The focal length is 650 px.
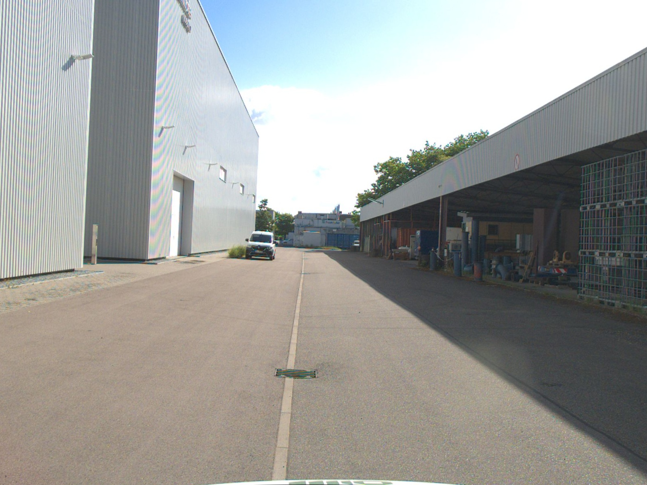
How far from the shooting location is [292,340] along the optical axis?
33.1ft

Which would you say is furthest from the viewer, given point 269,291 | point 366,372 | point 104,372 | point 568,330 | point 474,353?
point 269,291

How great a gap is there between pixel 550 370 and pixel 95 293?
979cm

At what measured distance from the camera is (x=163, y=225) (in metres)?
31.2

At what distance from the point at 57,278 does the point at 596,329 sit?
12.7 m

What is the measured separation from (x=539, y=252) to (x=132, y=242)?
16.9 metres

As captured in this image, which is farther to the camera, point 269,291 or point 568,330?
point 269,291

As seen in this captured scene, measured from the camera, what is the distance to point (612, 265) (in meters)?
16.6

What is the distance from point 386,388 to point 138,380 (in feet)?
8.26

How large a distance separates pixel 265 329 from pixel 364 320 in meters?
2.25

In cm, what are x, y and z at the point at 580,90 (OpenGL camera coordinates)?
(710, 401, -1823)

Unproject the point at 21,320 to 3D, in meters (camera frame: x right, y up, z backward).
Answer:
(-4.45, -1.10, -9.51)

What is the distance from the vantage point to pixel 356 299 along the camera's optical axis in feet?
55.3

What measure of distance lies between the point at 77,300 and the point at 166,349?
15.6 feet

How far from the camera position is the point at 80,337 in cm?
864

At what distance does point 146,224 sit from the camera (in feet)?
93.8

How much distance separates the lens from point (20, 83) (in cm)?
1516

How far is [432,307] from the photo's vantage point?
15.0m

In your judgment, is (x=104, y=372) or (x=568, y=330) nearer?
(x=104, y=372)

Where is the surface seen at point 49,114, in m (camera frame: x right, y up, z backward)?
(-7.21, 3.22, -17.03)

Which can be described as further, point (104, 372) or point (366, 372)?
point (366, 372)

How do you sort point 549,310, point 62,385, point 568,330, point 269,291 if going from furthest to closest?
point 269,291 → point 549,310 → point 568,330 → point 62,385

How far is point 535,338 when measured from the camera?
10377mm
